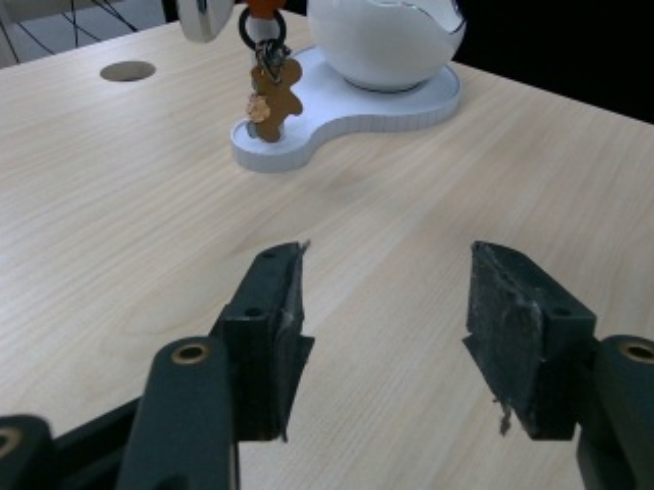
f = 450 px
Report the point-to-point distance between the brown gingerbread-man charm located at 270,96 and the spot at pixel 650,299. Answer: 0.259 meters
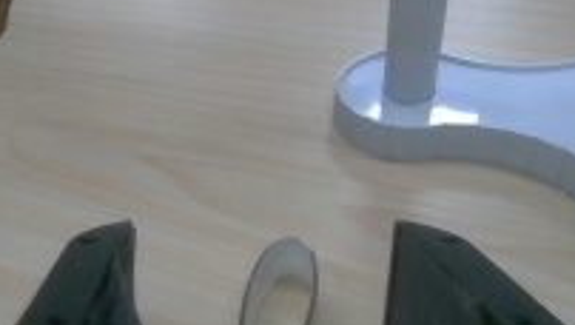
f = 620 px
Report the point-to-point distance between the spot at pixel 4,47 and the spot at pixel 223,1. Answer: 0.124 meters
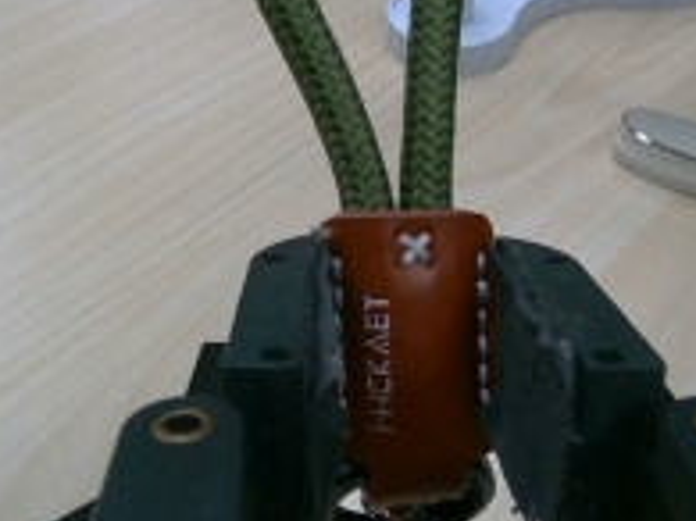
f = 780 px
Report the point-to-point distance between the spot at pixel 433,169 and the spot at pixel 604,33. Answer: 0.293 meters
